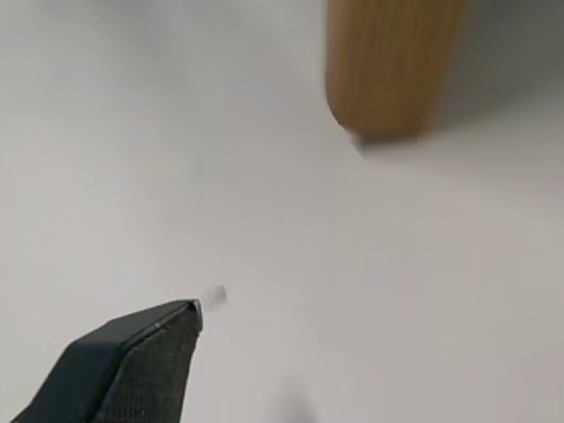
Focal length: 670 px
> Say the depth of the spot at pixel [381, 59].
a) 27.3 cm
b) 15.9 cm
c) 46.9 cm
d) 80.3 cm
b
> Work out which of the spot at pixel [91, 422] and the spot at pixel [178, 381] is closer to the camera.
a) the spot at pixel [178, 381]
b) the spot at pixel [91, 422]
b
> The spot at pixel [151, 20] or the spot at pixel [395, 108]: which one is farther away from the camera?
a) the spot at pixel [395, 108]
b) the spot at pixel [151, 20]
b
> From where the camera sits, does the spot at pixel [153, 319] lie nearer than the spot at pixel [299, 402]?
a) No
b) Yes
b
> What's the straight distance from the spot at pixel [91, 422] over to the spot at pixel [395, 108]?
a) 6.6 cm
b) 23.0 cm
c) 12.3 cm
c
